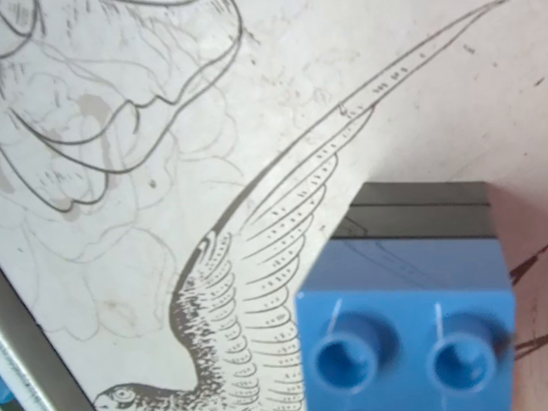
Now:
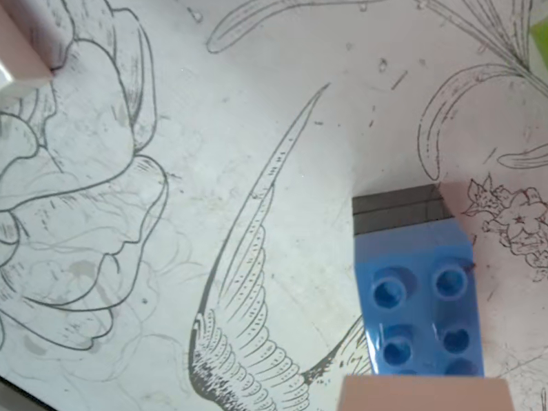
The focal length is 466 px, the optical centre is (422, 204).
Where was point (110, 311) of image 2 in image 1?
[107, 177]
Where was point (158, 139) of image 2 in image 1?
out of view
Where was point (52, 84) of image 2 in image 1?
out of view
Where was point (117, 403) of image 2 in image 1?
[74, 294]
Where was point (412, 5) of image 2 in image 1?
out of view
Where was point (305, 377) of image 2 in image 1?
hidden
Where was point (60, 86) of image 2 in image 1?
out of view
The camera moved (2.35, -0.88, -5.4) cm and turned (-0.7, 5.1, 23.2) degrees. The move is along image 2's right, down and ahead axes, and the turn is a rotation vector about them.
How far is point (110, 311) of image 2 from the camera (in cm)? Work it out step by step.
In image 1: (107, 177)
Lens distortion: small, but non-square pixels can throw off triangulation
Depth ~ 17.1 cm
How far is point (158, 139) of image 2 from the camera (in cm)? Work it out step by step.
In image 1: out of view, so can't triangulate
Depth ~ 15.8 cm
